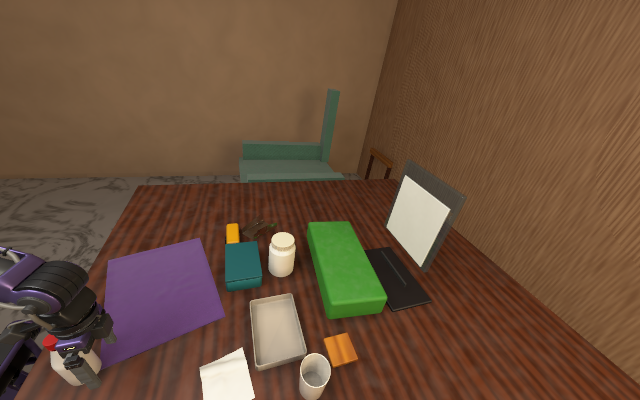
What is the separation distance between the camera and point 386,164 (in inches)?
113.46

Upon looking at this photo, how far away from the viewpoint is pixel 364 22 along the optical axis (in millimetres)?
2626

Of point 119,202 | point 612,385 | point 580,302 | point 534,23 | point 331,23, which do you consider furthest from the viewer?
point 331,23

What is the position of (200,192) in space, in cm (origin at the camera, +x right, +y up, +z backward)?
(-65.2, 4.1, -130.9)

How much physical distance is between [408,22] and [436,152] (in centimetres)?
142.8

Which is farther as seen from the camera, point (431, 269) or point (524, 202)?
point (524, 202)

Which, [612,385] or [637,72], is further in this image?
[637,72]

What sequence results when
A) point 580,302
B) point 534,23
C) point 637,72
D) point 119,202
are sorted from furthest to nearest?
point 119,202 > point 534,23 > point 580,302 > point 637,72

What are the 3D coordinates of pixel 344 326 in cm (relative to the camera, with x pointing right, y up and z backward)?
(7.9, -40.9, -77.6)

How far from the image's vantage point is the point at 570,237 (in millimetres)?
1368

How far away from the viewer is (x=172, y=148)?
2.706m

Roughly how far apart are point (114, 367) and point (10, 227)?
90.89 inches

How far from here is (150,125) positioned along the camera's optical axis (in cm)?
252.2

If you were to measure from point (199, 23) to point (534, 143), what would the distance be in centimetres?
285.4

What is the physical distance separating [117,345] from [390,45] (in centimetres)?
333.4

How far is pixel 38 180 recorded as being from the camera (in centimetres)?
243.5

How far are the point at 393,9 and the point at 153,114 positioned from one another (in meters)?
2.811

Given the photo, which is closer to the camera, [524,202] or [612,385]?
[612,385]

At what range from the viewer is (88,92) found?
2229 millimetres

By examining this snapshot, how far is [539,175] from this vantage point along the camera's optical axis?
58.72 inches

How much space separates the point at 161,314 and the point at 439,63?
2.623 metres

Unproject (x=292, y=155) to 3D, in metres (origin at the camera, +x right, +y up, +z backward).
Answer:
(-0.280, 0.454, -2.447)

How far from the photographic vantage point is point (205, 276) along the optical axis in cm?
85.7
